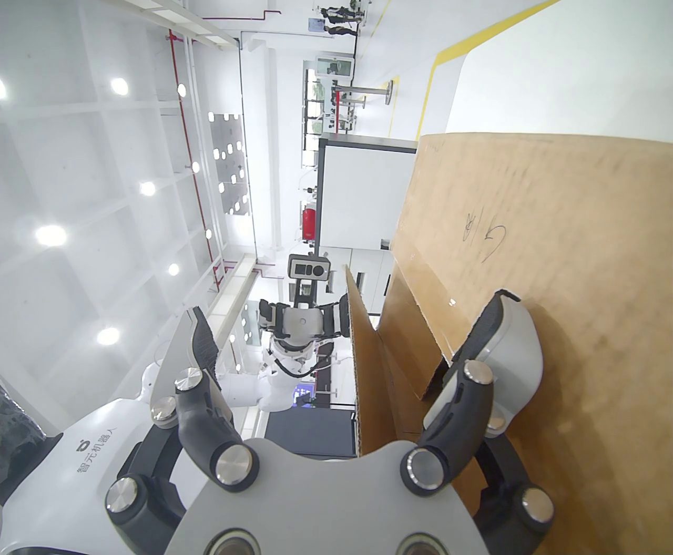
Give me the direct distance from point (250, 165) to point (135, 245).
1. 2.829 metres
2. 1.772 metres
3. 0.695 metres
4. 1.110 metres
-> 1
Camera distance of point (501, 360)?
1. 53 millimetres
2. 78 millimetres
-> 2
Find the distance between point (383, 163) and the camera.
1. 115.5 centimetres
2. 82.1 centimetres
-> 2
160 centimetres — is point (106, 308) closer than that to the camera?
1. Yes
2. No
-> 2
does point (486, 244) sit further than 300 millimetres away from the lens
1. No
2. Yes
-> 1
